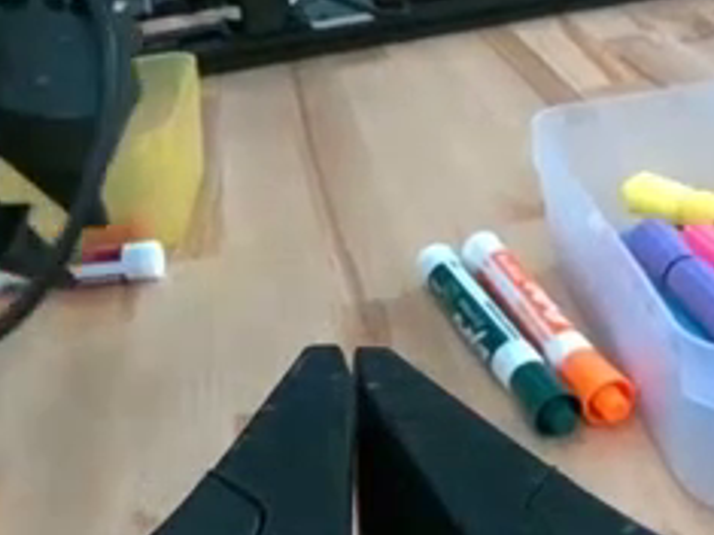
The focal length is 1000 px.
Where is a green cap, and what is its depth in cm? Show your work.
Location: (551, 402)
Edges: (514, 372), (572, 430)
Size in the image = √((572 − 514)² + (430 − 372)²) = 82 px
Actual size ≈ 2.7 cm
Depth = focal length × actual size ÷ size in the image = 1000 × 2.7 ÷ 82 = 32.9 cm
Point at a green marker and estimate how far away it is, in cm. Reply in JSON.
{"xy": [502, 348], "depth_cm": 35.5}
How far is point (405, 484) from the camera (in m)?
0.081
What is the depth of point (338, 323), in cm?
42.1
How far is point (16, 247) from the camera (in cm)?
38.7
